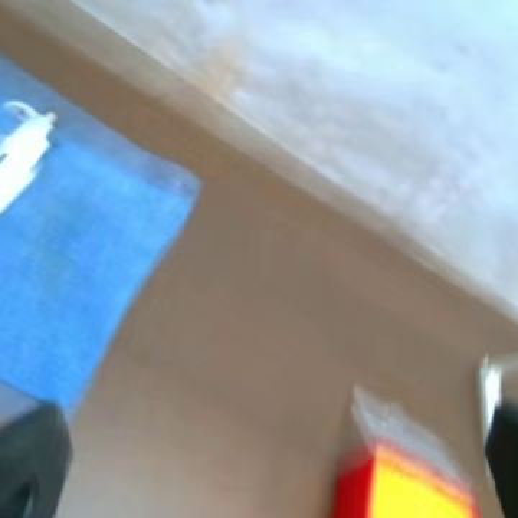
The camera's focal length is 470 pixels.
Is the target, the blue cloth at pixel (15, 307), left or right of where the fingers are?
a: right
b: left
Answer: b
How far forward of the tool tip is the blue cloth at pixel (15, 307), along the tool axis?
a: 9.8 centimetres
b: 15.1 centimetres
c: 23.5 centimetres
Answer: c
